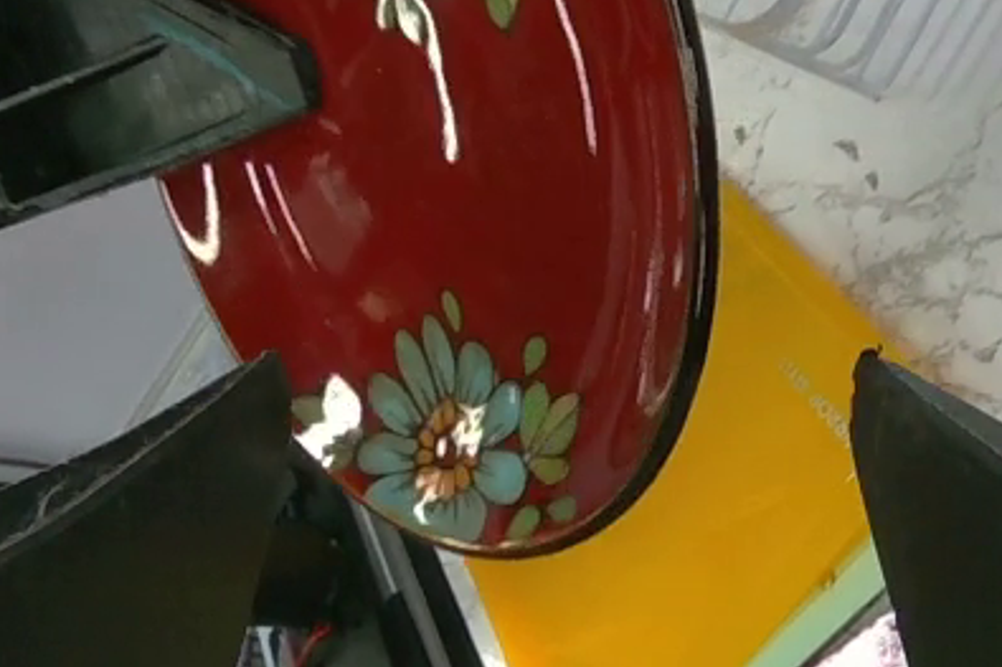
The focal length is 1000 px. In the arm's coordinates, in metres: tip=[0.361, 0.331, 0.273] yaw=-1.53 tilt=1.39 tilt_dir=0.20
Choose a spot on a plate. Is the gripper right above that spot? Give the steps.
Plate: at (422, 64)
Where the gripper would land: (583, 386)
Offset right in the picture ≈ -0.015 m
Offset up in the picture ≈ 0.055 m
Picture right, in the arm's axes = (cos(yaw), sin(yaw)) = (cos(-1.53), sin(-1.53)) = (0.041, -0.999)
Picture up, in the arm's axes = (-sin(yaw), cos(yaw)) = (0.999, 0.041)
Move = offset right × picture right + offset up × picture up = -0.015 × (0.041, -0.999) + 0.055 × (0.999, 0.041) = (0.054, 0.017) m
New position = tip + move = (0.361, 0.331) + (0.054, 0.017) = (0.415, 0.348) m
Distance to move = √(0.054² + 0.017²) = 0.057 m
Lined up (within 0.02 m)? 0.057 ≥ 0.02, so no
